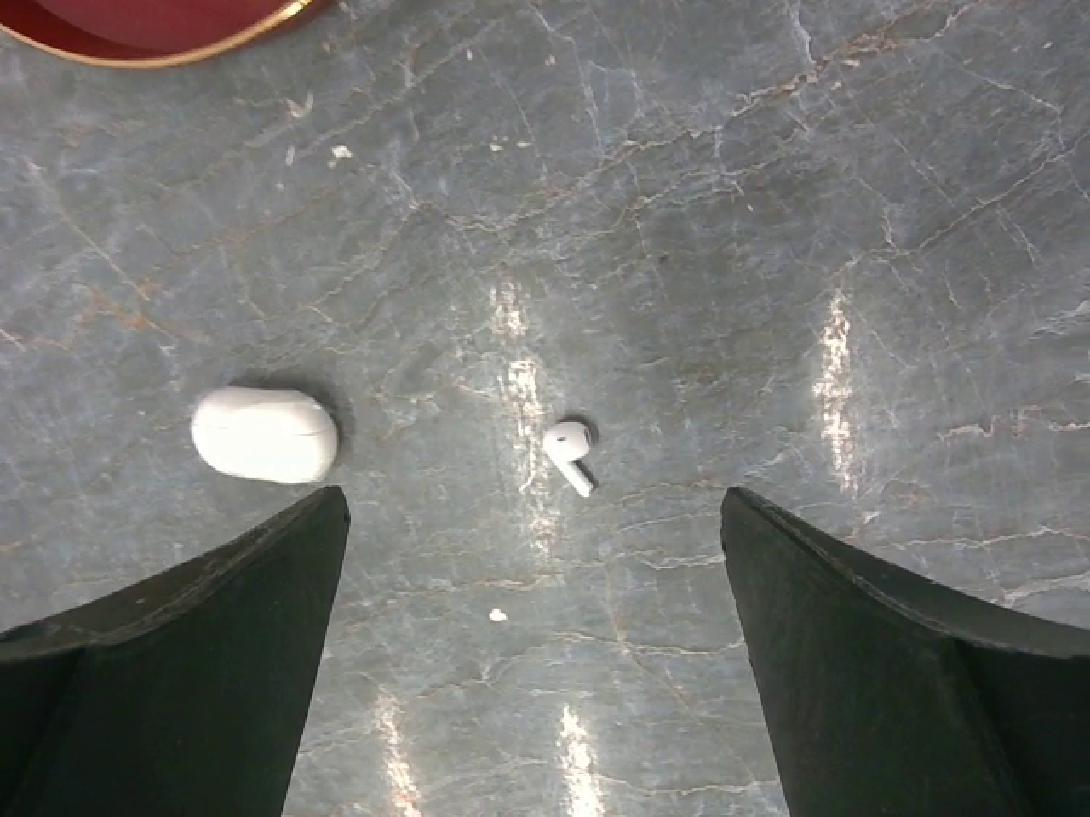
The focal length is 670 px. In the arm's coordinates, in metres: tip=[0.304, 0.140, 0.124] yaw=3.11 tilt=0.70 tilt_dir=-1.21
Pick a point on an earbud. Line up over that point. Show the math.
Earbud: at (569, 438)
Spot straight below the gripper: (623, 400)
Error right in the picture ≈ -0.019 m
Error up in the picture ≈ -0.014 m
Picture right, in the arm's axes = (cos(yaw), sin(yaw)) = (cos(3.11), sin(3.11)) = (-1.000, 0.032)
Picture up, in the arm's axes = (-sin(yaw), cos(yaw)) = (-0.032, -1.000)
Move = error right × picture right + error up × picture up = -0.019 × (-1.000, 0.032) + (-0.014) × (-0.032, -1.000) = (0.019, 0.013) m
Goal = tip + move = (0.304, 0.140) + (0.019, 0.013) = (0.323, 0.153) m
Length of the move = √(0.019² + 0.013²) = 0.023 m
Already lined up (within 0.02 m)? 0.023 ≥ 0.02, so no
